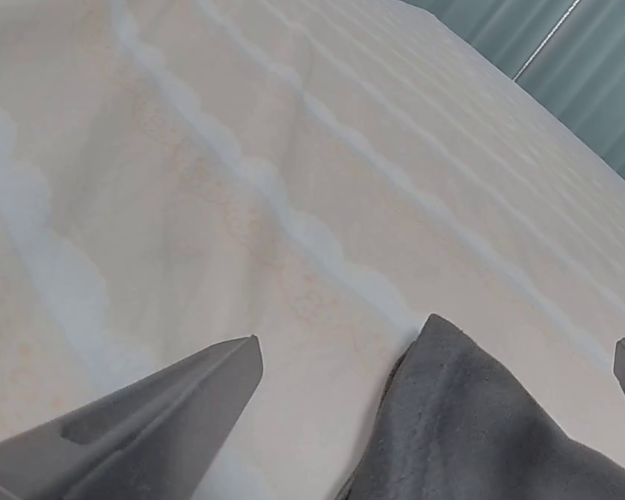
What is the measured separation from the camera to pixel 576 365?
16.1 centimetres

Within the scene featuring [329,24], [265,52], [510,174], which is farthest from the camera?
[329,24]

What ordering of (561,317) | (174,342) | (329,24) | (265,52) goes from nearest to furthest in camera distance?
1. (174,342)
2. (561,317)
3. (265,52)
4. (329,24)

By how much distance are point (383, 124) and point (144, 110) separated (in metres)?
0.152

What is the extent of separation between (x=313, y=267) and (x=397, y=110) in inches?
7.24

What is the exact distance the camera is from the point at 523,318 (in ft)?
0.558

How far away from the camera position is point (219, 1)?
0.244m

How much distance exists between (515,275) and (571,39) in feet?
3.966

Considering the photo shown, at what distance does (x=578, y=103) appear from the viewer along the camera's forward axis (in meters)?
0.984

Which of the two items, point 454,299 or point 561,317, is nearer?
point 454,299

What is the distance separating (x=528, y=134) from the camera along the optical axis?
47.2cm

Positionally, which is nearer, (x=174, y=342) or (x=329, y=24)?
(x=174, y=342)

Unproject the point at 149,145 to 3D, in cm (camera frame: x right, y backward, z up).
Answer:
(-5.9, -13.5, 3.4)

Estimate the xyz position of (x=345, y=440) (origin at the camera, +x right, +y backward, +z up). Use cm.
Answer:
(0.6, -10.1, -5.0)

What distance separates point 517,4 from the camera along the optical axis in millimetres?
968

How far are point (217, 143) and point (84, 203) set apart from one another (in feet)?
0.196

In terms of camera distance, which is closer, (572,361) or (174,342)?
(174,342)

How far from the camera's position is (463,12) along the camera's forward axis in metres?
1.078

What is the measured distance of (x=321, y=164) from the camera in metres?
0.179

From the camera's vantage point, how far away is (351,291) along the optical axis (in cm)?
13.7

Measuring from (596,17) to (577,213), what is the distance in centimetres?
104.8

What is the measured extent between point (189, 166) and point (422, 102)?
0.245m

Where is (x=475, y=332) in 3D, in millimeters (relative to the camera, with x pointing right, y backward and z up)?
(65, -152, -36)
